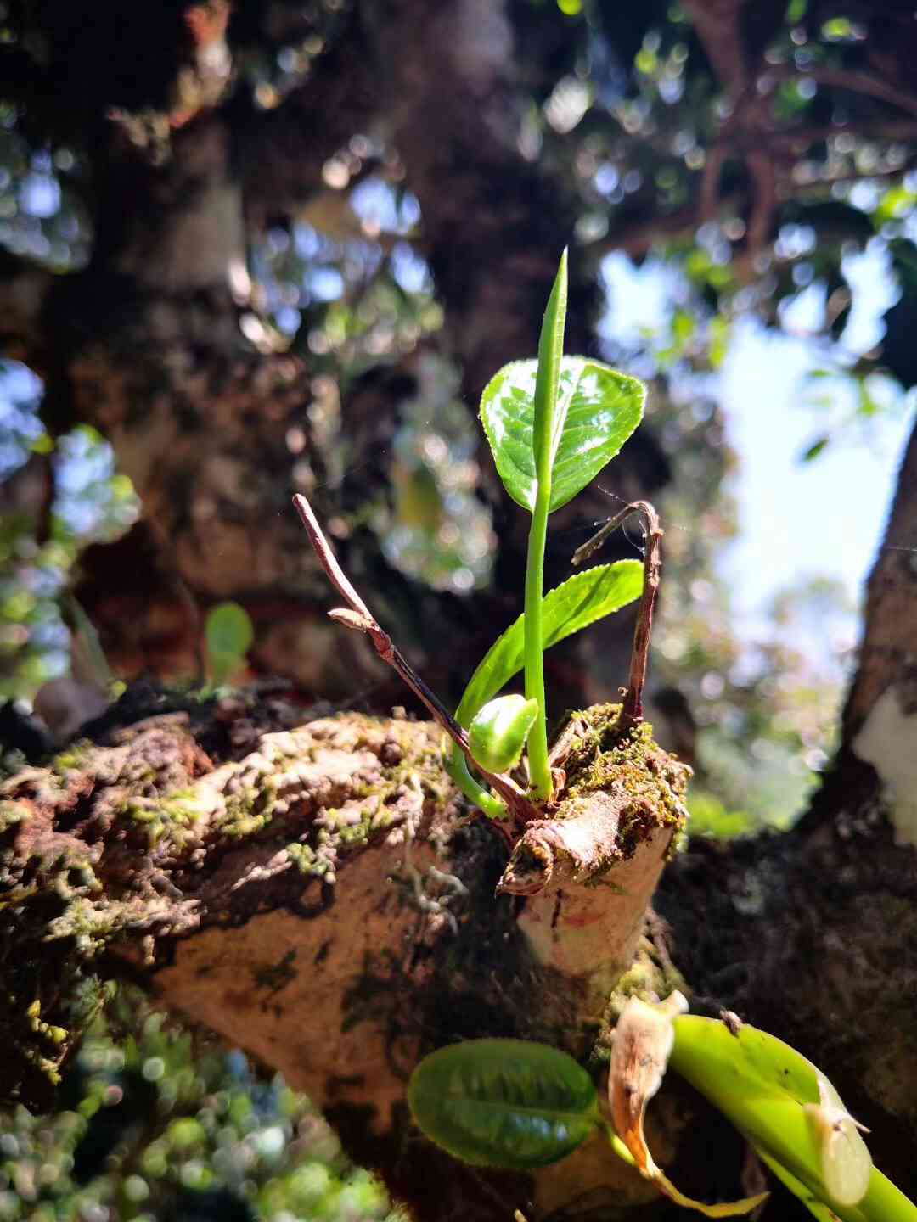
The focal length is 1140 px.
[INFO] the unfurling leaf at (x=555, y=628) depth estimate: 0.21m.
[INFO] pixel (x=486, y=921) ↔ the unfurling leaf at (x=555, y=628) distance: 0.06m.
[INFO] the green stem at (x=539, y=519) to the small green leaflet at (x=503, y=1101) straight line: 0.11m.
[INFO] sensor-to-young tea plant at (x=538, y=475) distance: 0.19m.
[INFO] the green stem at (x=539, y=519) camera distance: 0.19m.
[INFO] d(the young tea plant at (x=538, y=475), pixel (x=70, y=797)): 0.10m.
